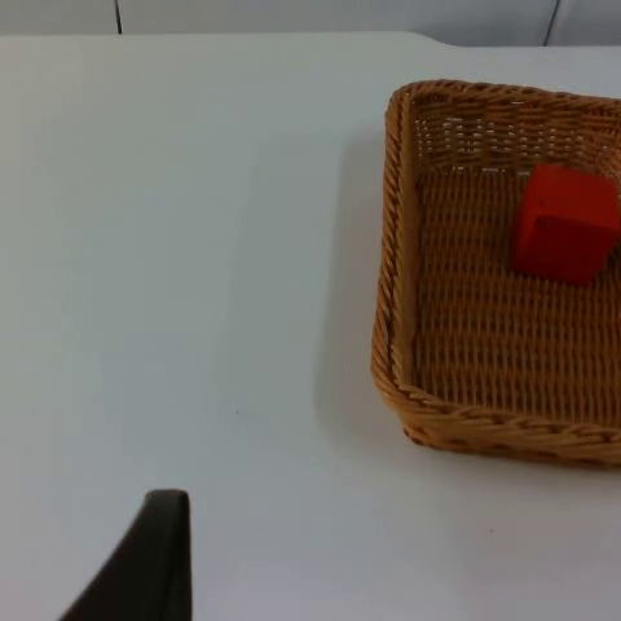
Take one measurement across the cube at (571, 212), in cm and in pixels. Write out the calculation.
Real size ≈ 7.0 cm
Endpoints: (555, 280), (582, 172)
Size in pixels = √((582 - 555)² + (280 - 172)²) = 111 px
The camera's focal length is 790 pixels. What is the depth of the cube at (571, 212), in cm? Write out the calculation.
Distance = focal length × real size / size in pixels = 790 × 7.0 / 111 = 49.8 cm
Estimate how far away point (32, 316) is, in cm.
52.7
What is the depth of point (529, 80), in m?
0.694
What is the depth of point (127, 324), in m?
0.522
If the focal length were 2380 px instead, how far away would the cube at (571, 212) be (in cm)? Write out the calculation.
Distance = focal length × real size / size in pixels = 2380 × 7.0 / 111 = 150.1 cm
